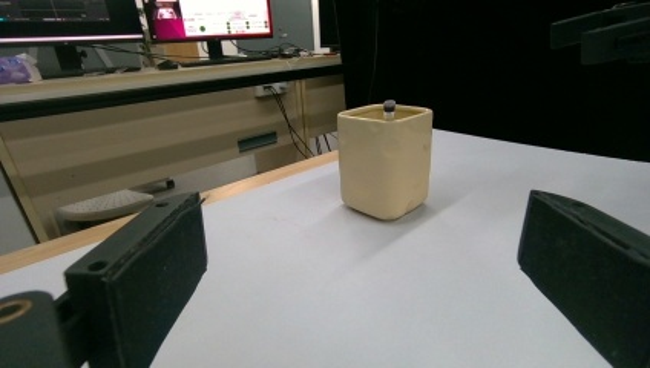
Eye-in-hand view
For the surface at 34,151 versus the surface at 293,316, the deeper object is the surface at 34,151.
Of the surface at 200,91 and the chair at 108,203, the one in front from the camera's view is the surface at 200,91.
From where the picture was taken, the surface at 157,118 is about 1.31 m away.
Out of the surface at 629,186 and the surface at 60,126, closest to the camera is the surface at 629,186.
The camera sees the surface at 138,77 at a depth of 1.21 m.
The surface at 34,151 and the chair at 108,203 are 0.62 m apart.
